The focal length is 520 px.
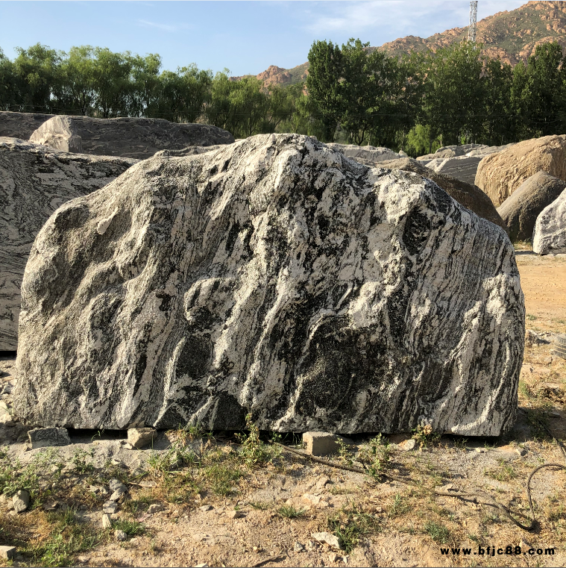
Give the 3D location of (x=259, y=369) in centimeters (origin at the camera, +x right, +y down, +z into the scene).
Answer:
(-14, 52, 317)

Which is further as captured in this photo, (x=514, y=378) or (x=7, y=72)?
(x=7, y=72)

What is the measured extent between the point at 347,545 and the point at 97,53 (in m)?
39.4

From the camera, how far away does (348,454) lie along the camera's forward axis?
3094 millimetres

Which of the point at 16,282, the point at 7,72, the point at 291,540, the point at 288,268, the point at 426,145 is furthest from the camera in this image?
the point at 426,145

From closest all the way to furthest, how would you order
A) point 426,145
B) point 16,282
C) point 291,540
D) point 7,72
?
point 291,540
point 16,282
point 7,72
point 426,145

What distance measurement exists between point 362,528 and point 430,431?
95 cm

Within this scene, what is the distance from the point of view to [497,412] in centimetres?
327

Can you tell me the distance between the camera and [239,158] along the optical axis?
336cm

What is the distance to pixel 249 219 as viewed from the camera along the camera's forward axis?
327 centimetres

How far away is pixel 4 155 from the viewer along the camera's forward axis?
15.4 feet

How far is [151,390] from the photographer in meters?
3.18

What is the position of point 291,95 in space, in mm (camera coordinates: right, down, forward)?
(658, -15142, 41562)

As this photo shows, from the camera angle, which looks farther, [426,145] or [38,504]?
[426,145]

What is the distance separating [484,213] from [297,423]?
329 inches

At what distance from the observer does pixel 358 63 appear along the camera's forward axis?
3709cm

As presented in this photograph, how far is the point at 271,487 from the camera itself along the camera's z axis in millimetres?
2807

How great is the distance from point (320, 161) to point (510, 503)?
2.20 m

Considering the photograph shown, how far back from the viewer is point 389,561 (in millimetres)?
2285

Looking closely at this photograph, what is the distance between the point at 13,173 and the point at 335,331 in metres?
3.42

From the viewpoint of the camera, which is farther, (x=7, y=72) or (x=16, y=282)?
(x=7, y=72)

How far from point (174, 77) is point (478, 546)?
39.2 m

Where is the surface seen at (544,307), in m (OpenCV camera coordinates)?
(3.44, 0.31, 6.81)
